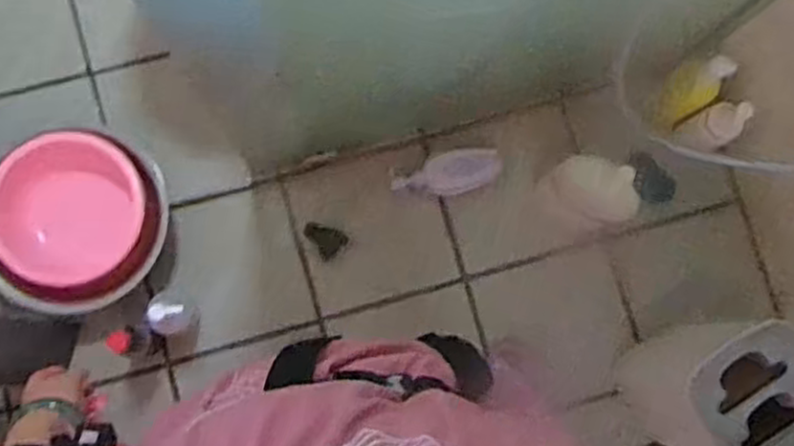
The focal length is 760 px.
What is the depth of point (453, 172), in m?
1.546
